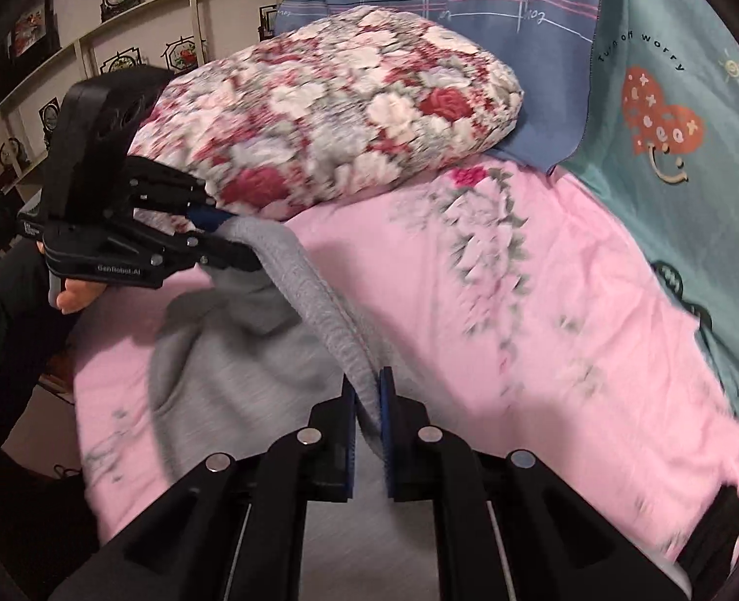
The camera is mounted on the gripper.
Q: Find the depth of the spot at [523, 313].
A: 0.285 metres
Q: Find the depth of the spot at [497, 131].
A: 0.369 metres
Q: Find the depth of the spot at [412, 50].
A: 0.335 metres
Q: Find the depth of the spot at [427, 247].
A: 0.339 metres
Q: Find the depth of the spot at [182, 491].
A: 0.052 metres
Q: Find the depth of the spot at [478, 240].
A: 0.339 metres
